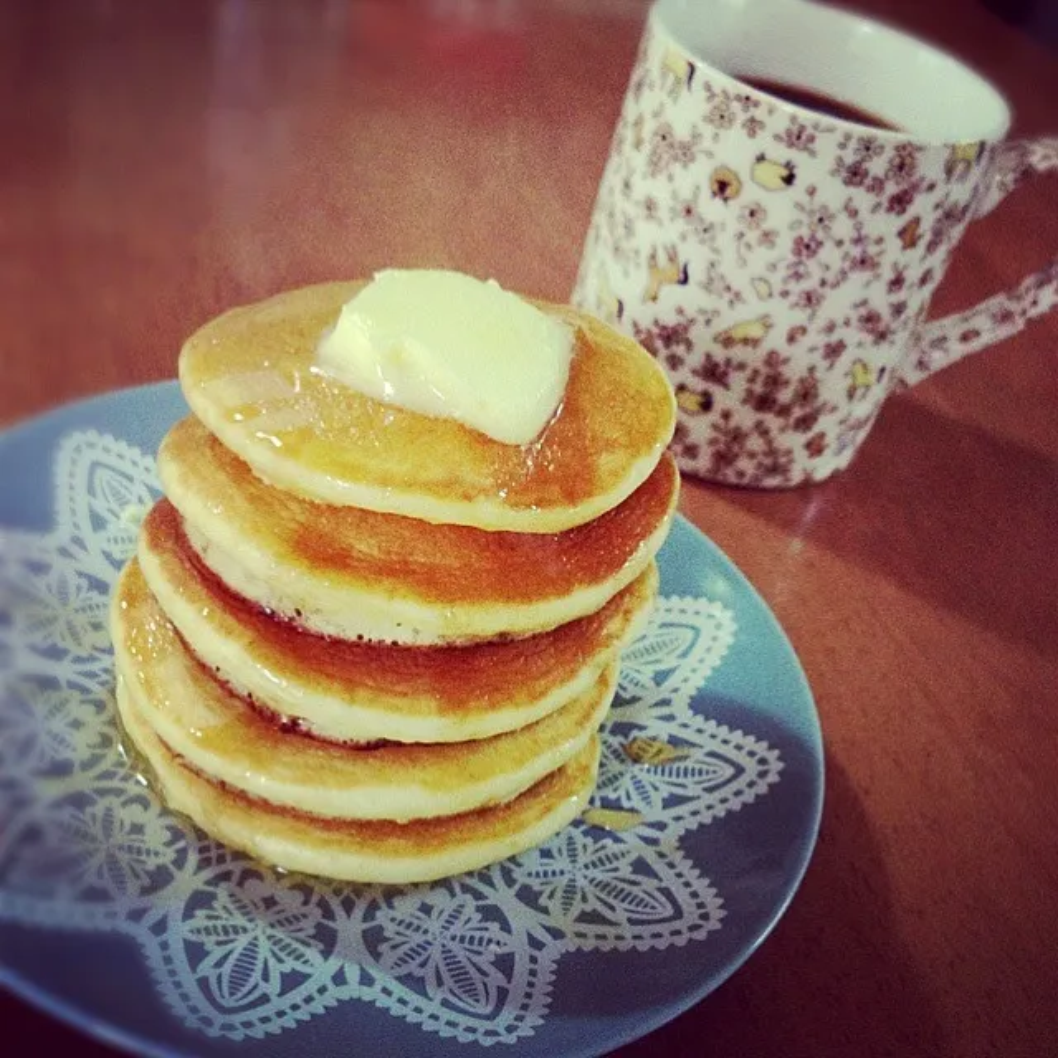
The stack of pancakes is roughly 11 cm across.
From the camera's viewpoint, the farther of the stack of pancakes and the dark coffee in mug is the dark coffee in mug.
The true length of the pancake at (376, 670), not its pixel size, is 9 cm.
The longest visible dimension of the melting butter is 4 cm.
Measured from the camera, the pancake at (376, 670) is 30 cm away.
